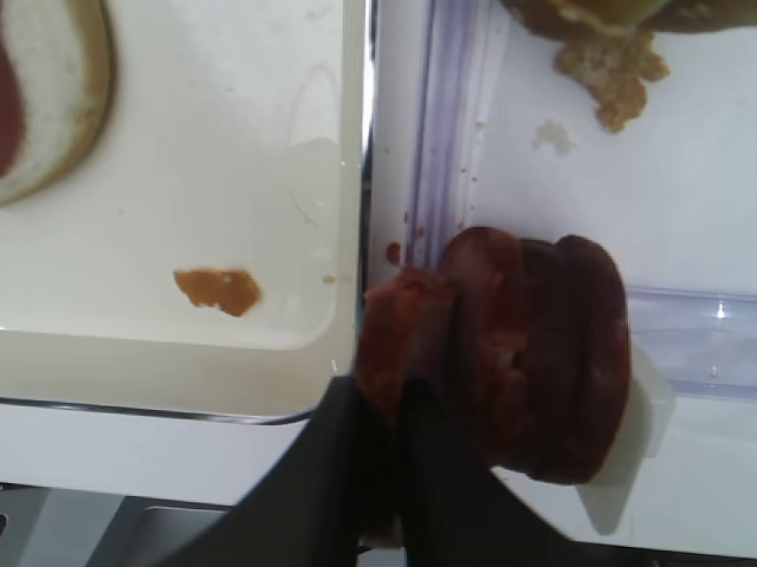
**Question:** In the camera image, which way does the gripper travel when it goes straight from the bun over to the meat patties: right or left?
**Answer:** right

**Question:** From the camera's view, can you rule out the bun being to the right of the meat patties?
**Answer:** yes

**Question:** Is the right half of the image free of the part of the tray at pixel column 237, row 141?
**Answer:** yes

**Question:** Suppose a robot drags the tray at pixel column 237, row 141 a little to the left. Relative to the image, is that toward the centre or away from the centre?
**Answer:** away from the centre

